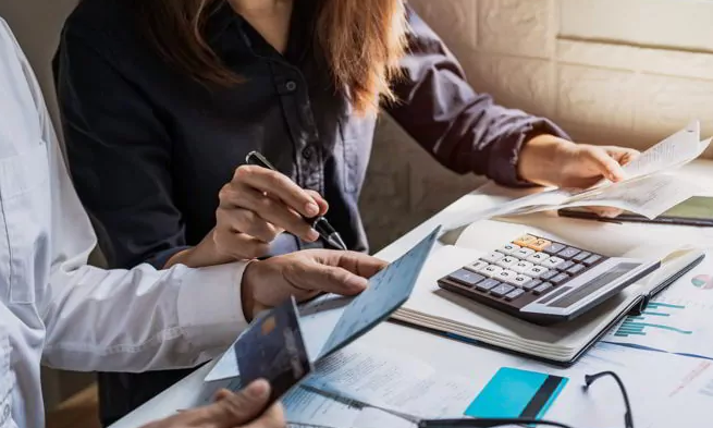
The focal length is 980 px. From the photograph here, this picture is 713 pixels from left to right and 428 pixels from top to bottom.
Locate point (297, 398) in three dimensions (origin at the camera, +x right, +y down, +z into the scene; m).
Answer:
(-0.05, 0.16, 0.86)

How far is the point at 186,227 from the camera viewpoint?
1295 millimetres

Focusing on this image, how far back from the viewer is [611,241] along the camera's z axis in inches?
45.1

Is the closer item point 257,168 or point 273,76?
point 257,168

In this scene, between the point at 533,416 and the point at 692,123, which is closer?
the point at 533,416

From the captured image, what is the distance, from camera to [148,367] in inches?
40.3

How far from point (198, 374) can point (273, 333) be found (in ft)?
0.45

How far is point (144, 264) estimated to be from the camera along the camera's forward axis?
42.4 inches

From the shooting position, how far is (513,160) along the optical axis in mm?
1353

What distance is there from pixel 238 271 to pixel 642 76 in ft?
2.41

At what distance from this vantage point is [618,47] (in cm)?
144

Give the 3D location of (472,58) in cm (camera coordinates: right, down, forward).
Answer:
(19, -25, 158)

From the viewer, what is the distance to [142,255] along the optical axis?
46.9 inches

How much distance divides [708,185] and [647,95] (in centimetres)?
19

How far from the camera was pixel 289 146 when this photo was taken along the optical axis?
51.1 inches

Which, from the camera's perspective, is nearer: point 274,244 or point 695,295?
point 695,295

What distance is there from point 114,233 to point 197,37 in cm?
26

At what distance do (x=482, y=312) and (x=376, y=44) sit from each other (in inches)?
20.2

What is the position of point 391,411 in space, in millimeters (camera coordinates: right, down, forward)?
(29, 166, 827)

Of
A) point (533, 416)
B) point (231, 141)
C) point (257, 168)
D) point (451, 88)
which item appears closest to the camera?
point (533, 416)

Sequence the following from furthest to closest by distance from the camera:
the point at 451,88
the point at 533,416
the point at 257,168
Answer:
the point at 451,88, the point at 257,168, the point at 533,416

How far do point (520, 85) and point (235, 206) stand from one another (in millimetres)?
677

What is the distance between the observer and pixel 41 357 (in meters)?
1.02
